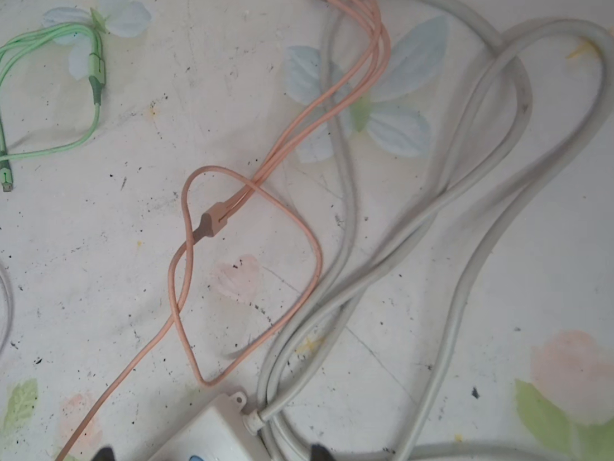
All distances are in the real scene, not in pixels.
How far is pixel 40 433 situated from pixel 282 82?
330mm

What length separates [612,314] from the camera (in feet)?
0.815

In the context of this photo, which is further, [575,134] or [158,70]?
[158,70]

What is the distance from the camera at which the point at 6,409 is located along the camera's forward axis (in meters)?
0.269

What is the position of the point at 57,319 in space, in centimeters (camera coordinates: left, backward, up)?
(21.2, -27.6, -7.2)

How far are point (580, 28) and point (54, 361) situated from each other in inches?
16.40

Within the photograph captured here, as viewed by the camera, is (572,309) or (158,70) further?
(158,70)

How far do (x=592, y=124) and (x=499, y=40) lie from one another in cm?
6.8

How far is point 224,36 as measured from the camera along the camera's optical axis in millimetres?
294

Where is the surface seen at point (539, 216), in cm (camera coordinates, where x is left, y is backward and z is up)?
(-12.7, -25.8, 0.6)

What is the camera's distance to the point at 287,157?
0.909ft

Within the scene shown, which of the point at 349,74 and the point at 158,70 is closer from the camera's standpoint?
the point at 349,74

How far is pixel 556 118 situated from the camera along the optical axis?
0.265m

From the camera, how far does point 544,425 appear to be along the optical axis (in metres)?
0.243

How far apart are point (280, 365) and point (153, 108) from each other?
0.214 meters

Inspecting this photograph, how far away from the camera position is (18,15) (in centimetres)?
32.1

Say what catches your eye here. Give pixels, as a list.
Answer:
- grey cord [480,252]
- pink cable [243,222]

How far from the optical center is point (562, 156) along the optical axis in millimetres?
261
